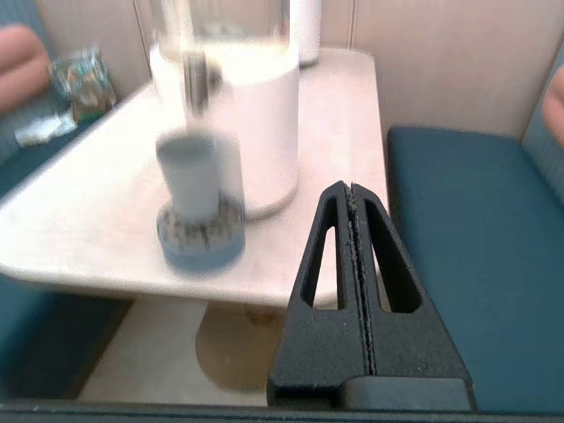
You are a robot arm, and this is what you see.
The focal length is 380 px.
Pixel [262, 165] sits 0.561 metres from the camera.
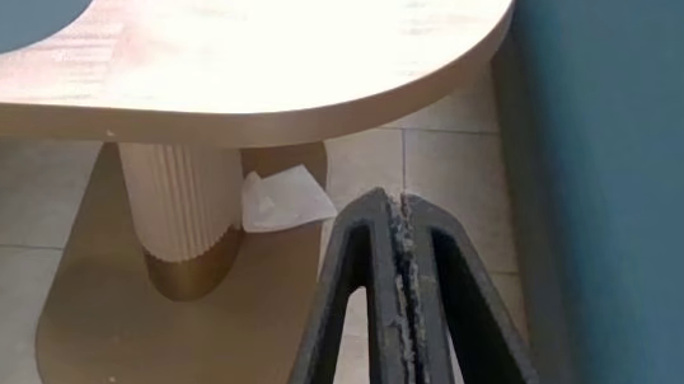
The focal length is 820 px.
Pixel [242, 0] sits 0.417 metres from the camera.
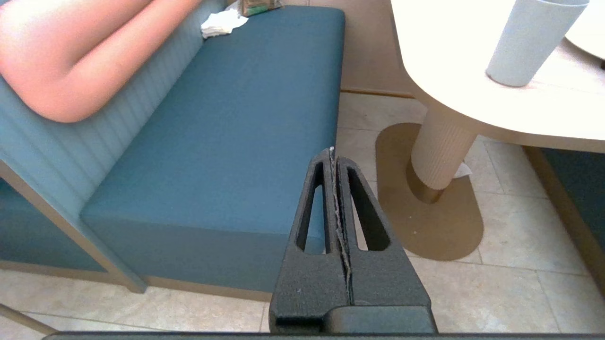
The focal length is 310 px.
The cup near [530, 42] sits 0.386 metres from the camera.
